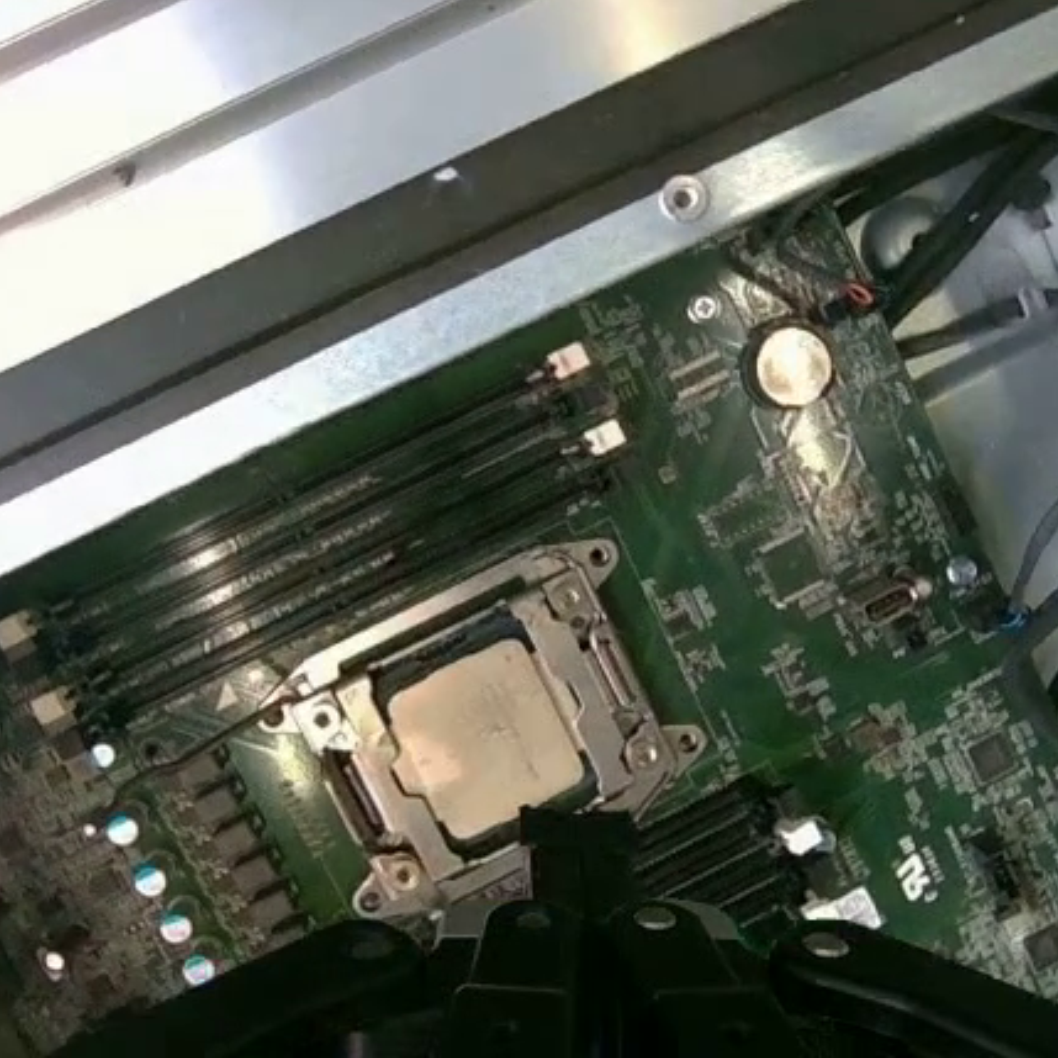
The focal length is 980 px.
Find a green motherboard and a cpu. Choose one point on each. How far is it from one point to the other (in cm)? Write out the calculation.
Green motherboard: pixel (792, 568), depth ≈ 26.4 cm
Cpu: pixel (477, 738), depth ≈ 25.2 cm
Offset across the image ≈ 9.5 cm
Depth offset = 26.4 - 25.2 = 1.2 cm
Straight-line distance = √(offset across the image² + depth offset²) = √(9.5² + 1.2²) = 9.6 cm
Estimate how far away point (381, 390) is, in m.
0.105
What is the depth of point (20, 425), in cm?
10.0
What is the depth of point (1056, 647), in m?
0.284
